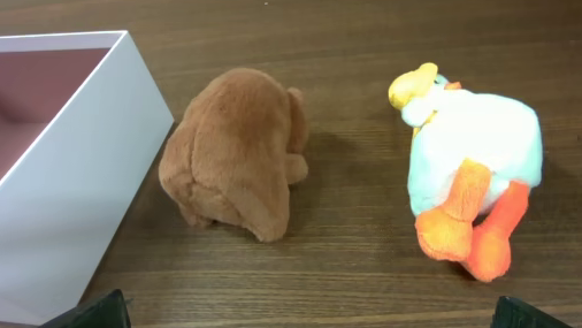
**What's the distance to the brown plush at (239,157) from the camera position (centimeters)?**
21.7cm.

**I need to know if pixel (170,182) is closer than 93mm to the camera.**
Nope.

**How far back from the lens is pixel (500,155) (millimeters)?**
188mm.

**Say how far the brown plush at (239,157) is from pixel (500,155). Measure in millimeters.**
142mm.

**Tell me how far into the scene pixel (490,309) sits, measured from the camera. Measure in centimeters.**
19.9cm.

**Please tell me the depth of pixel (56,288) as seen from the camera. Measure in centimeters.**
22.9cm.

